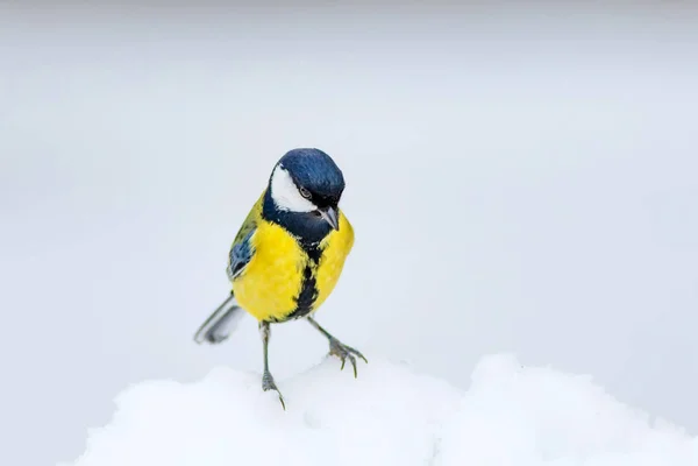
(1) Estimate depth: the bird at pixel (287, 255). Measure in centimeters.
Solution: The depth is 59.1 cm.
